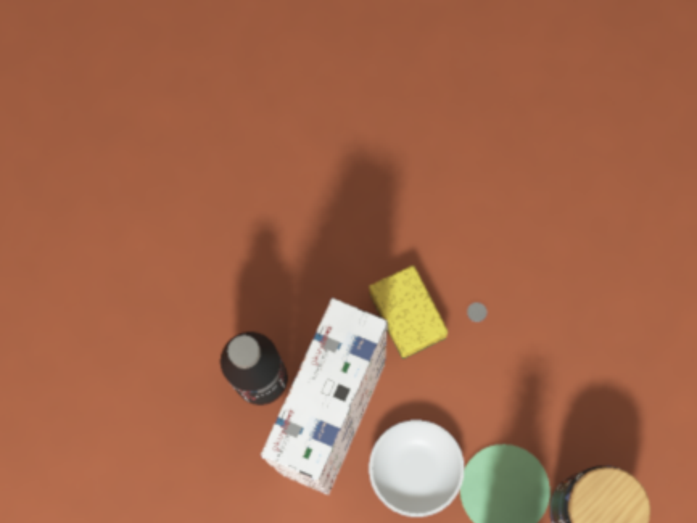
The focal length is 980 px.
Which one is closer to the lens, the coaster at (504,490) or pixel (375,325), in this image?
pixel (375,325)
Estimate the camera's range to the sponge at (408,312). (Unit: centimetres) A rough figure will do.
approx. 110 cm
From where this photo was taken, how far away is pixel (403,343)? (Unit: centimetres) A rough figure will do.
approx. 109 cm
